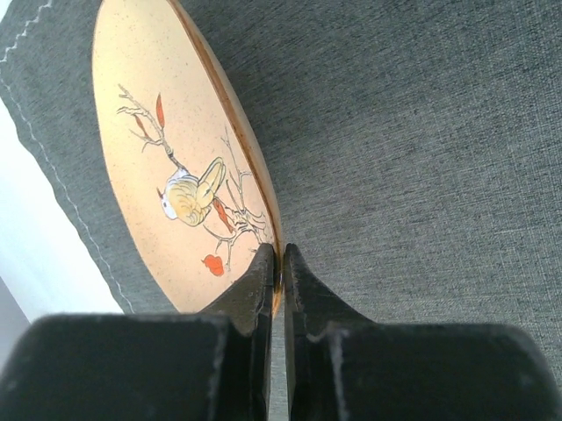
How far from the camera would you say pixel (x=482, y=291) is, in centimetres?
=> 18 centimetres
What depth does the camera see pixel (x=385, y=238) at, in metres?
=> 0.20 metres
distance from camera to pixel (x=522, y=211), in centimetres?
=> 16 centimetres
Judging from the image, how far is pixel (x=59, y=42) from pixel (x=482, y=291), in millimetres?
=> 343 millimetres
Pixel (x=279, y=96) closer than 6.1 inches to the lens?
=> No
